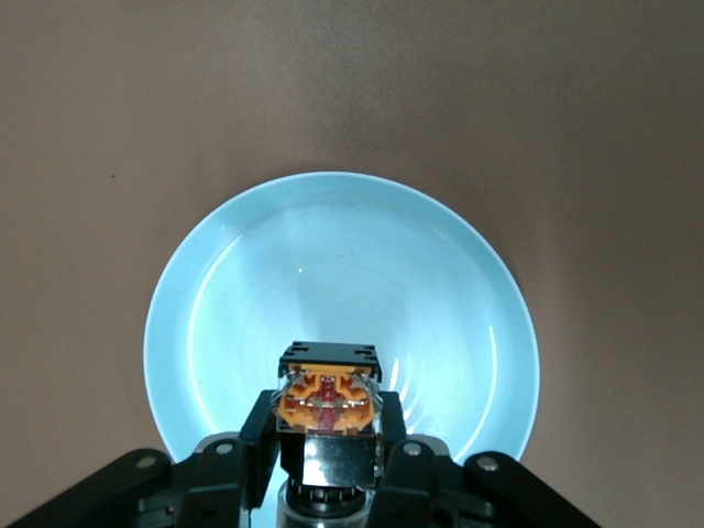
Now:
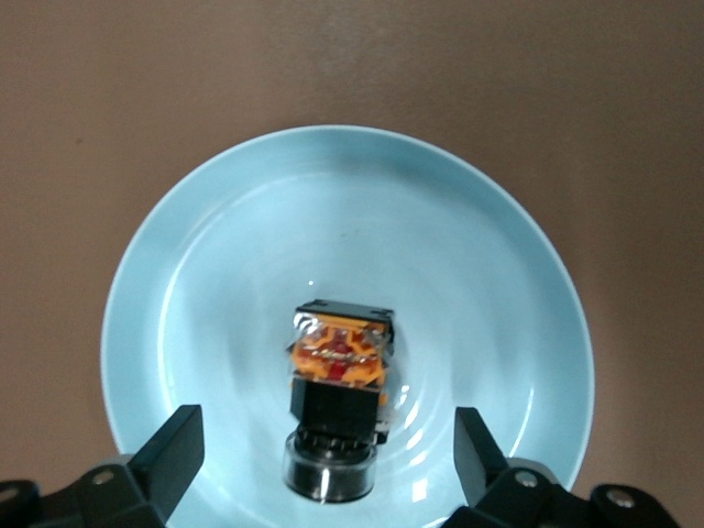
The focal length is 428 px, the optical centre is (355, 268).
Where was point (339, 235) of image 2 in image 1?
[338, 258]
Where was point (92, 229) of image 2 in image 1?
[126, 249]
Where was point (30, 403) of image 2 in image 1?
[74, 396]
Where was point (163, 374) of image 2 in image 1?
[191, 372]
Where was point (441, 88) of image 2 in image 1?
[422, 136]
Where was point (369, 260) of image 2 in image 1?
[362, 278]
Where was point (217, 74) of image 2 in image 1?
[232, 119]
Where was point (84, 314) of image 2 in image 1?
[120, 321]
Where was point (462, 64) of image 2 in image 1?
[439, 116]
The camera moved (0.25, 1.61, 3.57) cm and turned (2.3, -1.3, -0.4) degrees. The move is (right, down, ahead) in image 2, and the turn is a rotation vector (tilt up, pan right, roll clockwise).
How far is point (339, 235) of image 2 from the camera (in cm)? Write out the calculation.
In image 1: (338, 258)
Lens distortion: small
Corrected for the turn = (338, 258) rotated by (-2.3, 1.3, 0.4) degrees = (348, 275)
Disparity in y = 275 - 235 = 40 px
Pixels from centre = 275 - 268 = 7 px
Depth = (focal length * move down - pixels from centre * move ahead) / disparity = (428 * 1.61 - 7 * 3.57) / 40 = (689.08 - 24.99) / 40 = 664.09 / 40 = 16.6 cm
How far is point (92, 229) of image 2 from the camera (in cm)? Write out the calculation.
In image 1: (126, 249)
Lens distortion: small
Corrected for the turn = (126, 249) rotated by (-2.3, 1.3, 0.4) degrees = (139, 265)
Disparity in x = 139 - 92 = 47 px
Pixels from centre = 139 - 355 = -216 px
Depth = (focal length * move right - pixels from centre * move ahead) / disparity = (428 * 0.25 - (-216) * 3.57) / 47 = (107 - (-771.12)) / 47 = 878.12 / 47 = 18.7 cm
